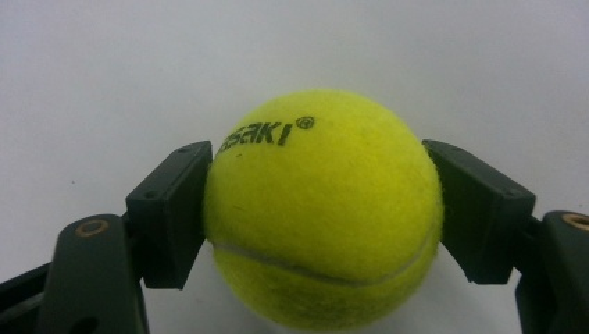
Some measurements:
- Please tell me the depth of the spot at (174, 25) as seen from the camera. Report lengths in inches. Number only.
= 5.2
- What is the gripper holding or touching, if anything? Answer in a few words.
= A yellow tennis ball
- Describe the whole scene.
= A bright yellow tennis ball with dark lettering on it sits between the two dark fingers of a gripper. Behind it is a plain, pale grey-white surface with nothing else of note on it.
- Need depth of the spot at (459, 102) from the camera. Report lengths in inches. Number only.
= 5.0
- Tell me the distance from the viewpoint to the yellow tennis ball at (320, 209). Report lengths in inches. Number only.
= 2.2
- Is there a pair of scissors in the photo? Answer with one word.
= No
- is the spot at (259, 78) closer than 2 inches to the camera
= No.
